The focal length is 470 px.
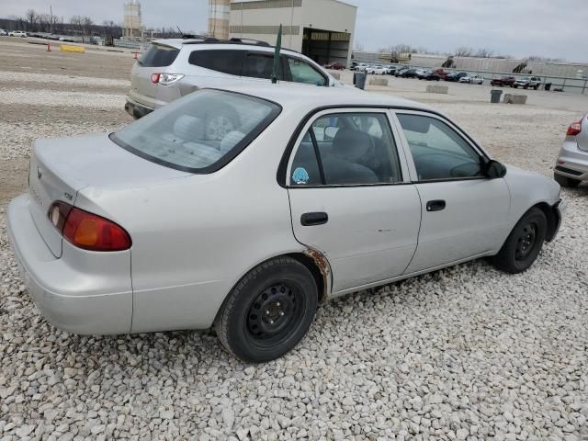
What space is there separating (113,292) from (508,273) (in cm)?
365

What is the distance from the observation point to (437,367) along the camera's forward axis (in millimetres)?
3027

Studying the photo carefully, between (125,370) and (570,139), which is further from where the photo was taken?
(570,139)

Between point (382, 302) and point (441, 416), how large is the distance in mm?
1216

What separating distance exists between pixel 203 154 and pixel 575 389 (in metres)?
2.70

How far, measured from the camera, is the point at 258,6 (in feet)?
257

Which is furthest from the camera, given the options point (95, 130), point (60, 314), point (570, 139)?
point (95, 130)

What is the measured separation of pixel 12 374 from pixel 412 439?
86.5 inches

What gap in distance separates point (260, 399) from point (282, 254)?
82cm

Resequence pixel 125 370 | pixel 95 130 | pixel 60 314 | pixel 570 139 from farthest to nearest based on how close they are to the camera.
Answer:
pixel 95 130, pixel 570 139, pixel 125 370, pixel 60 314

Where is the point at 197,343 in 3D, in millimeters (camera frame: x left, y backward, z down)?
(616, -3020, 787)

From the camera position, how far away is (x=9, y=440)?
2.19m

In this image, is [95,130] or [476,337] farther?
[95,130]

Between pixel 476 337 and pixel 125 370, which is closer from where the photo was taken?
pixel 125 370

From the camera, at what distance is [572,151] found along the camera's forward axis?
24.2ft

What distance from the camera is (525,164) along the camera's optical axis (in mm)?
9852

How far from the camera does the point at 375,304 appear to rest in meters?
3.71

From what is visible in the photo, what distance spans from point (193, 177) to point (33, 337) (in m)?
1.50

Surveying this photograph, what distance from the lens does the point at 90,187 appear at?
223 centimetres

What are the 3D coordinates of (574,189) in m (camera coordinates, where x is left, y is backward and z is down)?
(-4.84, -8.12, -0.53)

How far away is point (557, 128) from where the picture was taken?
17156mm

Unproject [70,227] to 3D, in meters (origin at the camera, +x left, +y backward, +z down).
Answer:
(1.06, -2.22, 0.03)

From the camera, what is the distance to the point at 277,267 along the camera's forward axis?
2.67m
